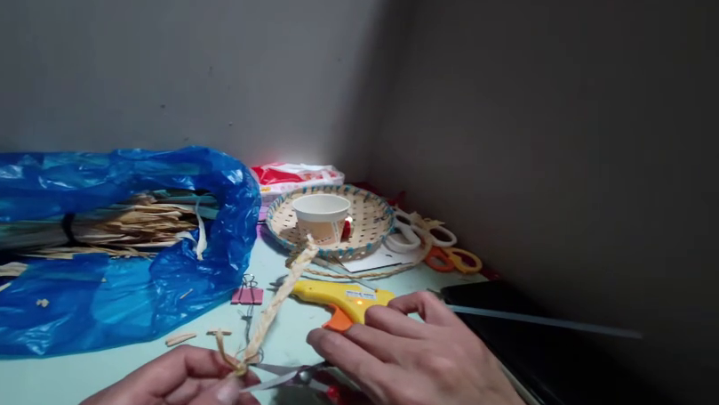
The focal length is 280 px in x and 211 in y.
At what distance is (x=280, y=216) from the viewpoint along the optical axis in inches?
16.46

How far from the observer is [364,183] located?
0.609 m

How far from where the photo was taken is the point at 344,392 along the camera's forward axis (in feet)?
0.477

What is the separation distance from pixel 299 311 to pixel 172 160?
0.921ft

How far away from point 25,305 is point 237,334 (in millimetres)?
219

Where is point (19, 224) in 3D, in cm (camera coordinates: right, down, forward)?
(-41.5, 3.0, 23.5)

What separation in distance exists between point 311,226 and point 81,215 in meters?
0.303

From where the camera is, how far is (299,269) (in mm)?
184

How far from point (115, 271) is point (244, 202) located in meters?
0.206

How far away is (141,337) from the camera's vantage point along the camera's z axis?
7.25 inches

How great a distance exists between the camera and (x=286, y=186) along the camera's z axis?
46.4 centimetres

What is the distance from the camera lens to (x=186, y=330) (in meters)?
0.209

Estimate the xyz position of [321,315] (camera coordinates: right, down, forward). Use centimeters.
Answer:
(-3.4, 15.0, 26.6)

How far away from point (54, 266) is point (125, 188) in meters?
0.153

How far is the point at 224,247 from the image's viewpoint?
0.878 feet

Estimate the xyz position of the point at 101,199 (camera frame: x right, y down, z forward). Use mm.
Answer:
(-300, -11, 260)

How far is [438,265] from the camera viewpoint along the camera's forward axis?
1.222ft

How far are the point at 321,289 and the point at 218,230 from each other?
13.8 centimetres
